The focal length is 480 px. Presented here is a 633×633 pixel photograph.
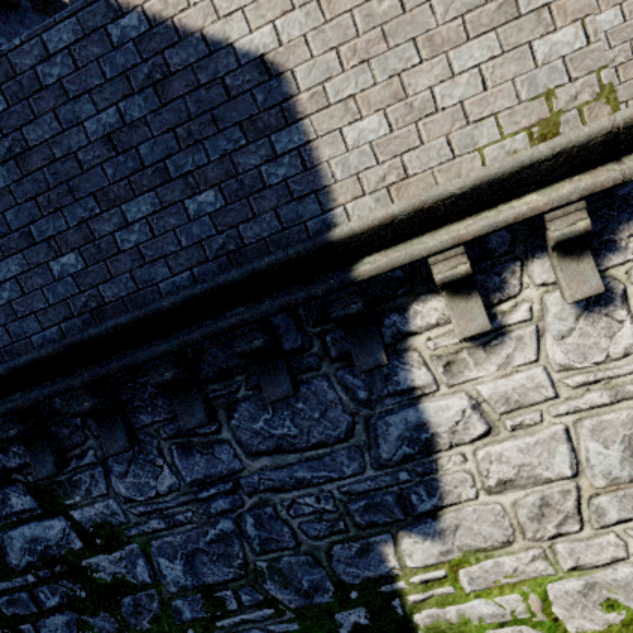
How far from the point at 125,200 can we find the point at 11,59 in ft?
4.88

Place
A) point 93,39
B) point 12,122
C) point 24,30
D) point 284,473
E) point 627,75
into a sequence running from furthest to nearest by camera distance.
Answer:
point 24,30 > point 284,473 > point 12,122 > point 93,39 > point 627,75

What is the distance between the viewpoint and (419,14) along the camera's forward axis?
11.7 feet

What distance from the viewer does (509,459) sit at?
4.63 m

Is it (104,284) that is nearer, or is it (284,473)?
(104,284)

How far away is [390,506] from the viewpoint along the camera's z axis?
5046mm

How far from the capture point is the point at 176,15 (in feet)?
13.1

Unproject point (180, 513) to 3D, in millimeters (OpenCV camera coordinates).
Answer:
(-1529, 2278, 5675)

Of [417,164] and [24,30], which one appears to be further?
[24,30]

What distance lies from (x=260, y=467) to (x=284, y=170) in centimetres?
314

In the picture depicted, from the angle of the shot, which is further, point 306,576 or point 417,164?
point 306,576

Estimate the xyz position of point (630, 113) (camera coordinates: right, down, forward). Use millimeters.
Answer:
(2292, -1474, 3300)

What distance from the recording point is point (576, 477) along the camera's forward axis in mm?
4511

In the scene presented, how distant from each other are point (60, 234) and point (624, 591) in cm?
657

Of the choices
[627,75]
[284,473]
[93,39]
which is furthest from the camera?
[284,473]

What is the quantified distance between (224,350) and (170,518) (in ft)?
7.25

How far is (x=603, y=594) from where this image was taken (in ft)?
15.4

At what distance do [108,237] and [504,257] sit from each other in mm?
3603

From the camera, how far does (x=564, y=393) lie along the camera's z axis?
172 inches

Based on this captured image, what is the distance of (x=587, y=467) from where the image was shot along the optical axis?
14.7ft

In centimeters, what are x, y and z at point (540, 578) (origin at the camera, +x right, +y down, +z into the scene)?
(238, 276, 483)

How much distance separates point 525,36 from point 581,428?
11.3ft

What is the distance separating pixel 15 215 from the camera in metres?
4.73
